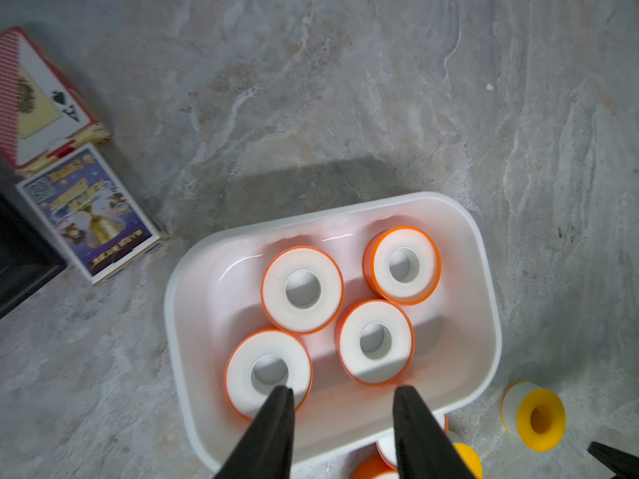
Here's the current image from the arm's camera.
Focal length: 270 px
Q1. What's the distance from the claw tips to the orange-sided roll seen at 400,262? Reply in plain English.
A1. Measured from the fingertips, the orange-sided roll seen at 400,262 is 190 millimeters away.

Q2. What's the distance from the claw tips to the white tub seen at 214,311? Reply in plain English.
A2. Measured from the fingertips, the white tub seen at 214,311 is 188 millimeters away.

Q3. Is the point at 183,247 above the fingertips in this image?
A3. Yes.

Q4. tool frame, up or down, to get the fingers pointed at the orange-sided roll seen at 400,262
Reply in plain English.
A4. In the gripper's frame, pointing straight at the orange-sided roll seen at 400,262 requires the gripper to move down.

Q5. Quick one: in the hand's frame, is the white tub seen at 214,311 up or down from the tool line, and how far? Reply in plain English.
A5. For the arm to point straight at the white tub seen at 214,311, its up/down shift in gripper coordinates is 73 millimeters down.

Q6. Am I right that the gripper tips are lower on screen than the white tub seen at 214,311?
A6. Yes.

